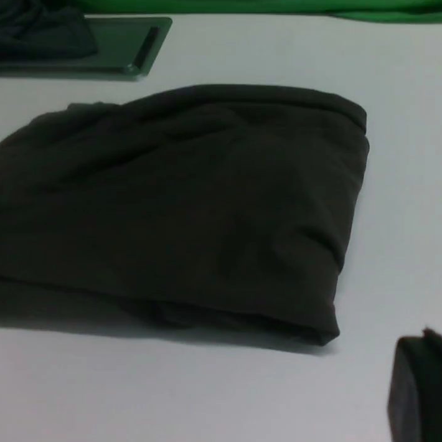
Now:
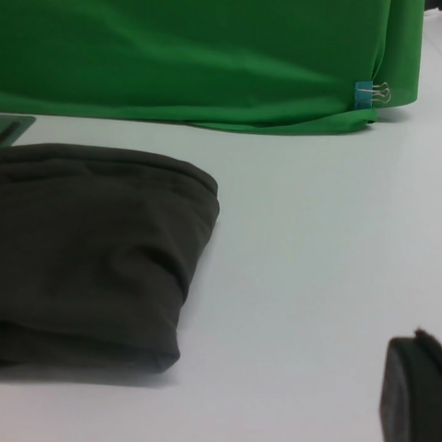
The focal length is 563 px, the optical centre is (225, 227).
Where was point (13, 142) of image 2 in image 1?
[155, 60]
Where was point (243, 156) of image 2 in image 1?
[392, 63]
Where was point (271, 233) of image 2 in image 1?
[422, 174]
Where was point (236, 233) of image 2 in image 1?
[386, 175]
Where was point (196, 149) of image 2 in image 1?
[341, 52]
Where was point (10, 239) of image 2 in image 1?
[182, 215]
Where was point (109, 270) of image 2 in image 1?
[272, 253]
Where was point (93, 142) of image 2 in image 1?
[232, 50]
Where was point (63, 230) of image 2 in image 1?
[226, 203]
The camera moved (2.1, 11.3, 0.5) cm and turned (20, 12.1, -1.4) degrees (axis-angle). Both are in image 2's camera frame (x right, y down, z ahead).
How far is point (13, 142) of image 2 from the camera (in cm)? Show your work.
Match in image 1: (155, 60)
Lens distortion: small
Corrected for the turn = (155, 60) rotated by (-20, -12.1, 1.4) degrees = (35, 256)
Parallax in y = 256 - 142 = 114 px
Pixels from centre = 256 - 227 = 29 px
Depth = (focal length * move down - pixels from centre * move ahead) / parallax = (563 * 11.3 - 29 * 0.5) / 114 = (6361.9 - 14.5) / 114 = 6347.4 / 114 = 55.7 cm
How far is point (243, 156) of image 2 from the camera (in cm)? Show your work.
Match in image 1: (392, 63)
Lens distortion: small
Corrected for the turn = (392, 63) rotated by (-20, -12.1, 1.4) degrees = (265, 269)
Parallax in y = 269 - 156 = 113 px
Pixels from centre = 269 - 227 = 42 px
Depth = (focal length * move down - pixels from centre * move ahead) / parallax = (563 * 11.3 - 42 * 0.5) / 113 = (6361.9 - 21) / 113 = 6340.9 / 113 = 56.1 cm
